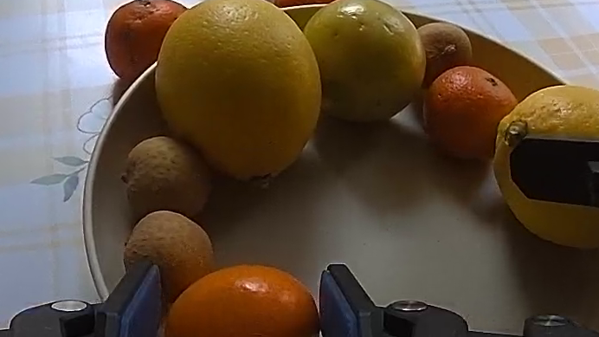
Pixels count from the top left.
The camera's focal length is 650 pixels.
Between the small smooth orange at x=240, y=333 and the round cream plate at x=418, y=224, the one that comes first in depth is the small smooth orange.
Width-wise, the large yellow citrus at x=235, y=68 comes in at 6 cm.
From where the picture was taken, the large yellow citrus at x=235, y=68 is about 20 cm away.
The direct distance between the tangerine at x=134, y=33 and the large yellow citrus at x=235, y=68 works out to 6 cm.
